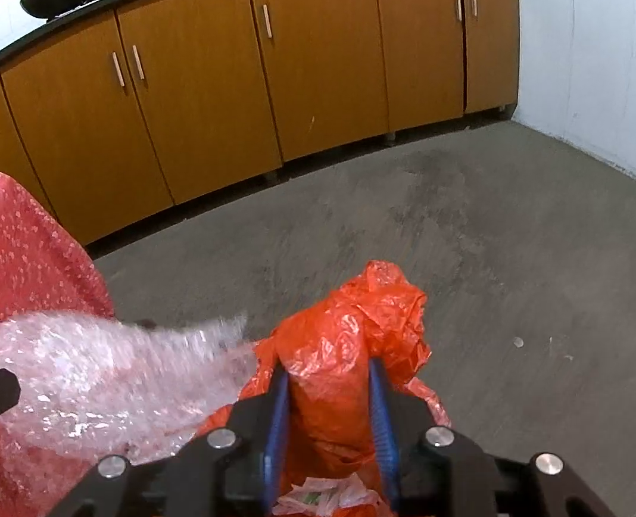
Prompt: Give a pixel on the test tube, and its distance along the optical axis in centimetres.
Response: Not found

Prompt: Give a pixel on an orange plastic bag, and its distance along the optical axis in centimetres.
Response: 351,344, 11.2 centimetres

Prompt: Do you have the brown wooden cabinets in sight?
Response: Yes

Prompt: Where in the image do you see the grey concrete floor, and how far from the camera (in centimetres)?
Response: 541,249, 79.5 centimetres

